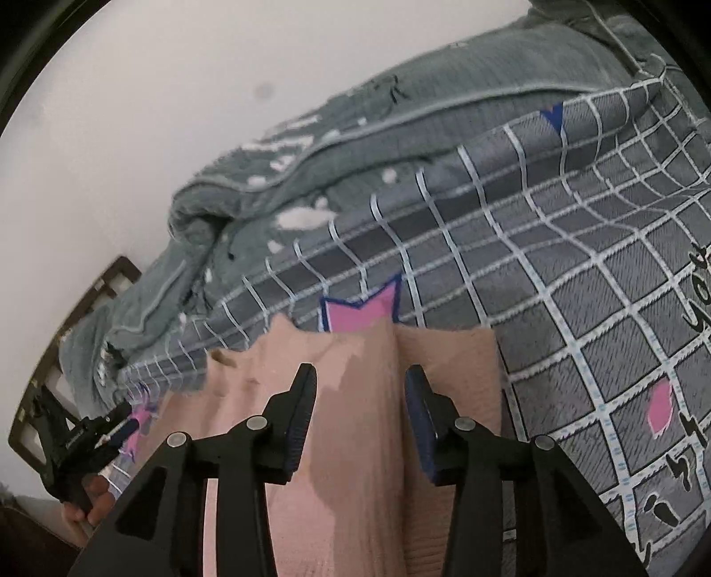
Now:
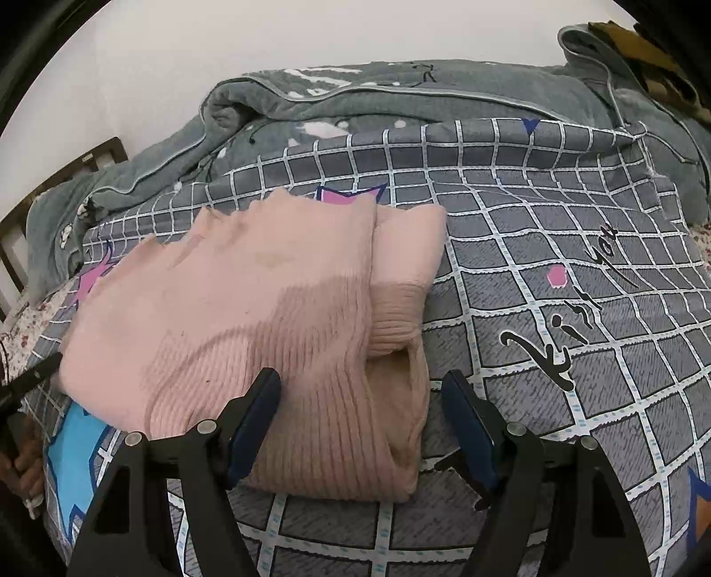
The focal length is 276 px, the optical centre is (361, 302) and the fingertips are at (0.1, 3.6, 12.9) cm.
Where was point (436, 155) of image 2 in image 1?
[450, 207]
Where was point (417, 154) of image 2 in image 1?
[426, 216]
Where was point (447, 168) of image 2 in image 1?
[470, 217]
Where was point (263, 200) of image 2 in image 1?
[267, 334]
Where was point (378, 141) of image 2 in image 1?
[369, 219]
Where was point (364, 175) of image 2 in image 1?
[370, 265]
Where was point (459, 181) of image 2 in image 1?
[492, 232]
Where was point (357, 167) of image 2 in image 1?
[358, 256]
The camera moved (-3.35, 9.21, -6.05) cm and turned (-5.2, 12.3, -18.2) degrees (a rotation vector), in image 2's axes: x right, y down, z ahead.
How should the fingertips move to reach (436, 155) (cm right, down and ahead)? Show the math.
In image 1: (450, 207)
Lens distortion: too large to triangulate
Estimated depth ≈ 27.3 cm
Right of the camera ≈ 8.5 cm
Down from the camera ≈ -16.8 cm
Offset = (right, down, depth) - fingertips = (8.5, -16.8, 27.3) - (0.1, 3.6, 12.9) = (8.4, -20.4, 14.4) cm
Between the fingers? no
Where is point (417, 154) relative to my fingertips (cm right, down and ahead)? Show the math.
In image 1: (426, 216)
Lens distortion: too large to triangulate
Estimated depth ≈ 27.7 cm
Right of the camera ≈ 6.4 cm
Down from the camera ≈ -16.9 cm
Offset = (right, down, depth) - fingertips = (6.4, -16.9, 27.7) - (0.1, 3.6, 12.9) = (6.3, -20.5, 14.8) cm
Between the fingers? no
